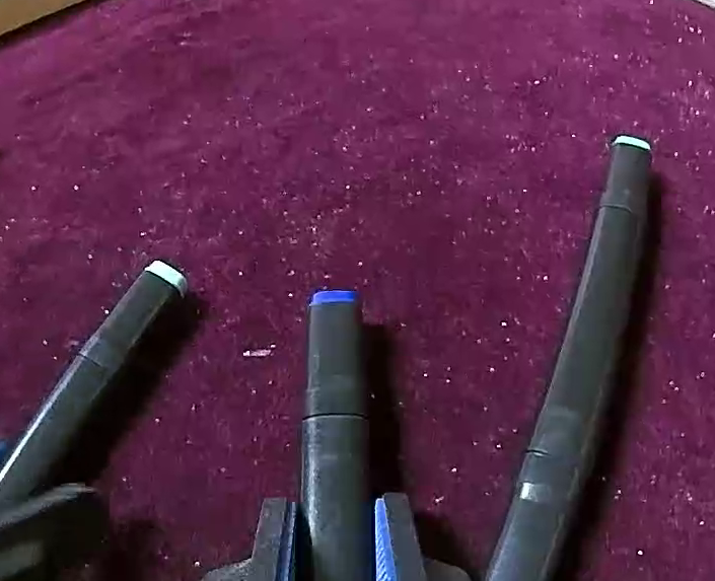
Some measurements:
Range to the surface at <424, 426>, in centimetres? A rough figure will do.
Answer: 14
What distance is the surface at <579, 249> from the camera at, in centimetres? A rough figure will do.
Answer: 17
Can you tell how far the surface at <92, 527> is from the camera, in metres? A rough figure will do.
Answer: 0.12
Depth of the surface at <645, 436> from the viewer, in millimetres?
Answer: 128
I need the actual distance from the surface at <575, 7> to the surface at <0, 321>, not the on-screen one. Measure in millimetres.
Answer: 284
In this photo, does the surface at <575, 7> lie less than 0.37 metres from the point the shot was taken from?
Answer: Yes
